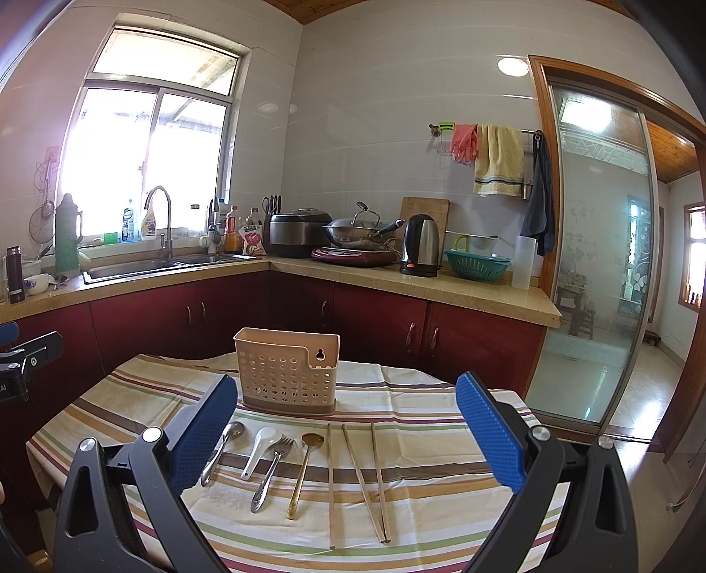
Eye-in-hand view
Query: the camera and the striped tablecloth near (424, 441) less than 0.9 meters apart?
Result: Yes
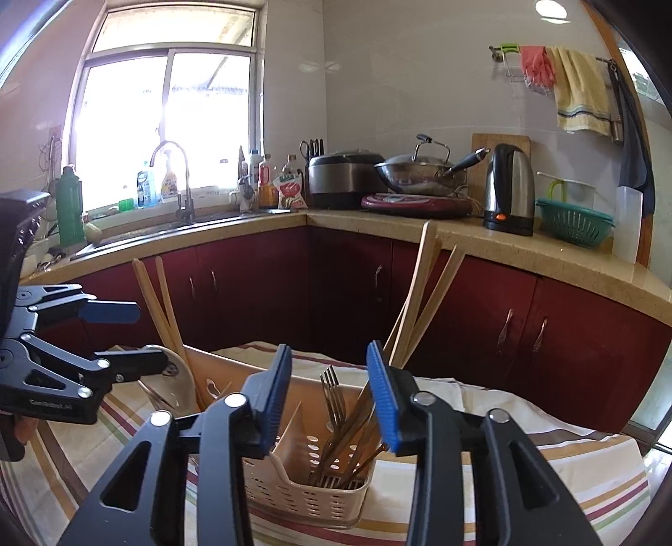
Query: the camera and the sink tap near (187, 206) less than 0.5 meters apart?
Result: No
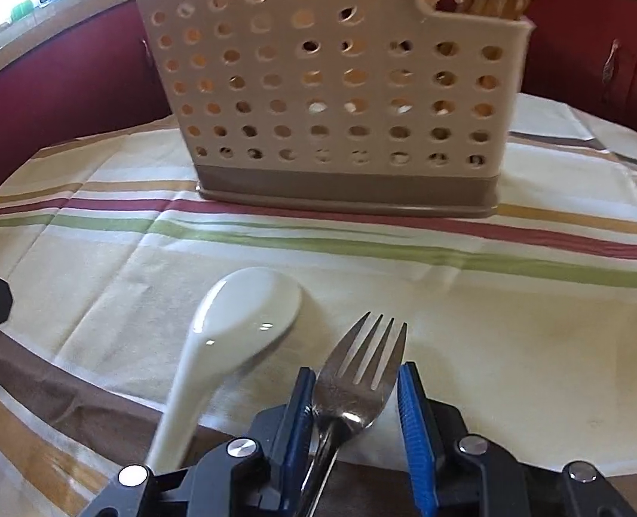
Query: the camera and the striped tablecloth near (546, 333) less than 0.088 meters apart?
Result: No
